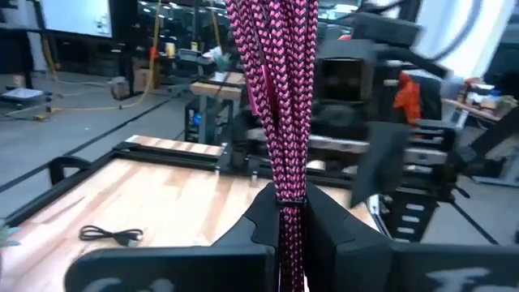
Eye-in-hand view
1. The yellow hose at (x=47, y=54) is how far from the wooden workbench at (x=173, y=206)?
Roughly 5.071 m.
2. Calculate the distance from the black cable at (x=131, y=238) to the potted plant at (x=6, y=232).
Best guess: 0.170 m.
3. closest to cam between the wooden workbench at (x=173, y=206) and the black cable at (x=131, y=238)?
The black cable is the nearer one.
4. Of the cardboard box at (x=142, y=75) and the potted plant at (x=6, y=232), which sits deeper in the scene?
The cardboard box is deeper.
